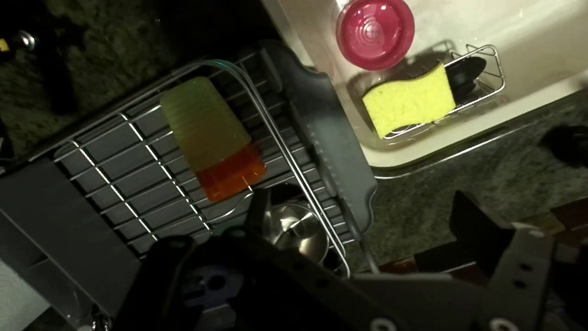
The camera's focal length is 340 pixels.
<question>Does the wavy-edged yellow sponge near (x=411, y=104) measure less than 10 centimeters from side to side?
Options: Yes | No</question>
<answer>Yes</answer>
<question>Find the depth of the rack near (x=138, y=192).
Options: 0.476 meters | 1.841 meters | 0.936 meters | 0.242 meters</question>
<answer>0.476 meters</answer>
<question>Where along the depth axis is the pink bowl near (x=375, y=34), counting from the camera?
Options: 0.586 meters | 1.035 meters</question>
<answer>0.586 meters</answer>
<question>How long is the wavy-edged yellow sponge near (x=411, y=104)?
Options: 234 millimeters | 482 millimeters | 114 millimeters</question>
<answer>114 millimeters</answer>
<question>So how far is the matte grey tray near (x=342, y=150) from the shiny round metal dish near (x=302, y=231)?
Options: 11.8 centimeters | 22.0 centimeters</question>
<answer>11.8 centimeters</answer>
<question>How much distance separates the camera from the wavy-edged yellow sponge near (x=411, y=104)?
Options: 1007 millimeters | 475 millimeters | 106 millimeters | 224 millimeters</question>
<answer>475 millimeters</answer>
